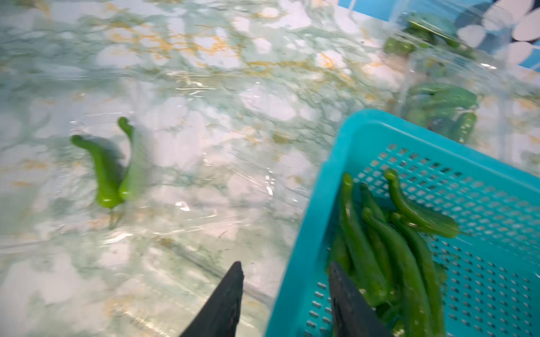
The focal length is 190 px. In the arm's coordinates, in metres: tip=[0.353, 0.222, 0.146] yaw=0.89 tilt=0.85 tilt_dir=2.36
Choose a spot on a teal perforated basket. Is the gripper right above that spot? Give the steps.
Teal perforated basket: at (317, 204)
Spot straight below the gripper: (267, 256)
Offset right in the image ≈ 0.030 m
Offset up in the image ≈ 0.038 m
Image right, in the arm's axes = (cos(yaw), sin(yaw)) = (cos(0.89), sin(0.89)) = (0.629, 0.777)
Image up, in the arm's axes = (-sin(yaw), cos(yaw)) = (-0.777, 0.629)
Move = offset right × image right + offset up × image up = 0.030 × (0.629, 0.777) + 0.038 × (-0.777, 0.629) = (-0.011, 0.047) m
Goal = tip + move = (0.353, 0.222) + (-0.011, 0.047) = (0.342, 0.269) m
Distance to move = √((-0.011)² + 0.047²) = 0.048 m
Lined up (within 0.02 m)? 0.048 ≥ 0.02, so no
